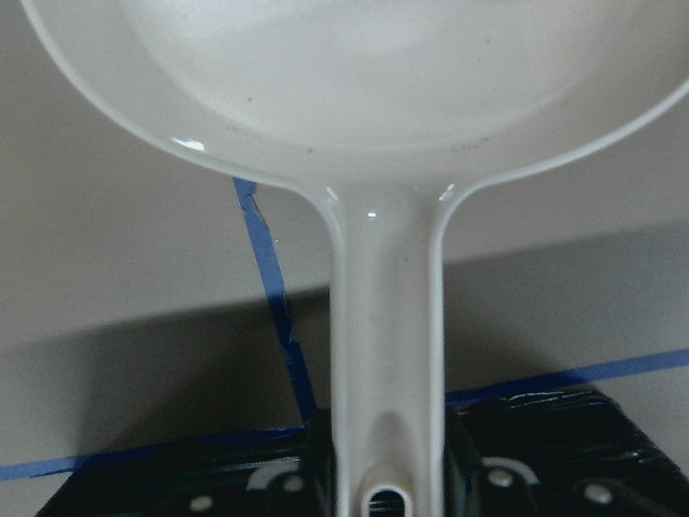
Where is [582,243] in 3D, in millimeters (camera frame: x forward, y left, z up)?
(233, -111, 8)

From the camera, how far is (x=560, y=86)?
186 mm

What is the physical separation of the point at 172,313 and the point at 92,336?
0.144ft

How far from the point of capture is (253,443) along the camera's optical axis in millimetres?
269

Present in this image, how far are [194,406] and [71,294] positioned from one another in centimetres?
8.4

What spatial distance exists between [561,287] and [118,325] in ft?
0.715

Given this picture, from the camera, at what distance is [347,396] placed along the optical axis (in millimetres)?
143

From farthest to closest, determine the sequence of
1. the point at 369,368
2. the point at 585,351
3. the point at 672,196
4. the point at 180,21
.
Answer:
the point at 585,351 → the point at 672,196 → the point at 180,21 → the point at 369,368

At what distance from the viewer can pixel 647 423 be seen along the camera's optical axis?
265 mm

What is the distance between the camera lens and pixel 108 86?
0.185 metres

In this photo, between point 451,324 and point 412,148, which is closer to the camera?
point 412,148

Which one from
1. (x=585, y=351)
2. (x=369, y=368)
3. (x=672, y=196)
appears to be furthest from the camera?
(x=585, y=351)

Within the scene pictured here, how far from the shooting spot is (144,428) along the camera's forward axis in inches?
10.58

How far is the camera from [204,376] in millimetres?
258

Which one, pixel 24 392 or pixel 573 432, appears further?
pixel 24 392

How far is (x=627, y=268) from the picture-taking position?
0.237m

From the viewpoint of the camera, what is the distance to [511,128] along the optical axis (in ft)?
0.620

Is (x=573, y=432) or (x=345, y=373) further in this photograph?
(x=573, y=432)

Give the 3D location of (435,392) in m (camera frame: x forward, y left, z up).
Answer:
(0.143, -0.026, -0.038)

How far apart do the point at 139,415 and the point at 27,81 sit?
0.170 meters

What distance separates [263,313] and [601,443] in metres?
0.164

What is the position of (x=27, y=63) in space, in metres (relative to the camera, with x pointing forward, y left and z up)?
(0.208, 0.133, 0.083)

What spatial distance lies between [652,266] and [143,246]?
241mm
